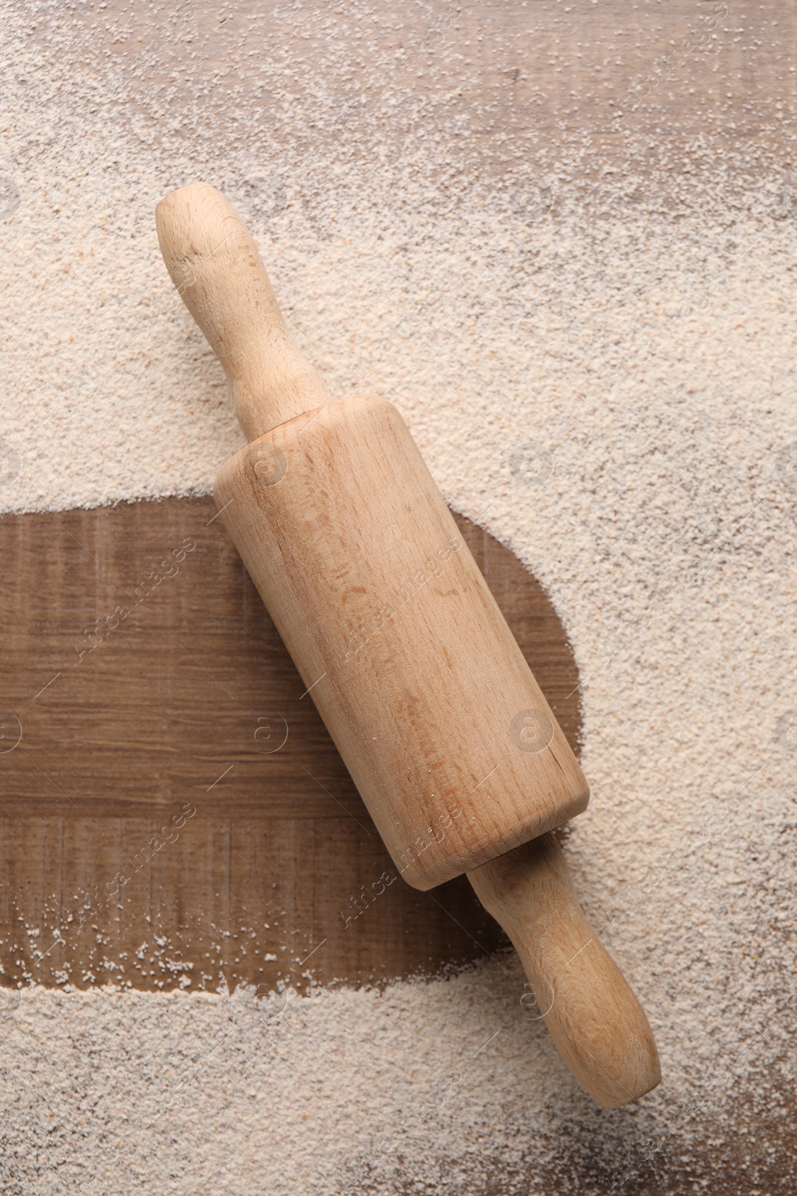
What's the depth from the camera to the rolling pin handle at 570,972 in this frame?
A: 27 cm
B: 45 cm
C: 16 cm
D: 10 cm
A
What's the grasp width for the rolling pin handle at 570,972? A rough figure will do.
2 cm
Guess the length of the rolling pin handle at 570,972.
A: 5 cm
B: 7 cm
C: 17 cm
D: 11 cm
B
